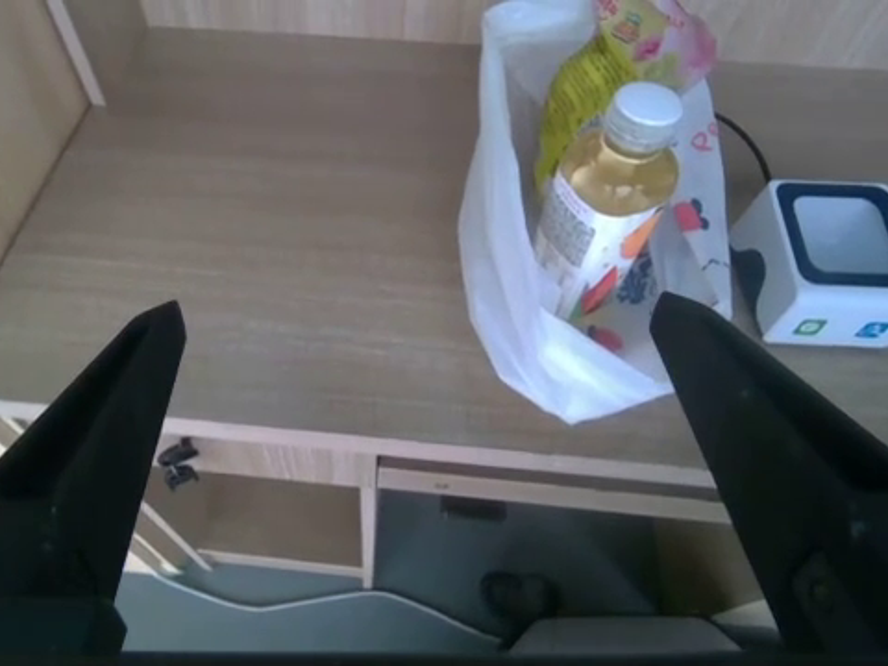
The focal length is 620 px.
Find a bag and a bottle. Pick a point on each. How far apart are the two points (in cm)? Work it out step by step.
Bag: pixel (587, 378), depth ≈ 35.9 cm
Bottle: pixel (611, 185), depth ≈ 36.2 cm
Offset in the image plane ≈ 11.4 cm
Depth offset = 36.2 - 35.9 = 0.3 cm
Distance = √(offset in the image plane² + depth offset²) = √(11.4² + 0.3²) = 11.4 cm
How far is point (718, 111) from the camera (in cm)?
61.7
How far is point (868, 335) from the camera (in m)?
0.450
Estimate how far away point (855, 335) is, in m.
0.450
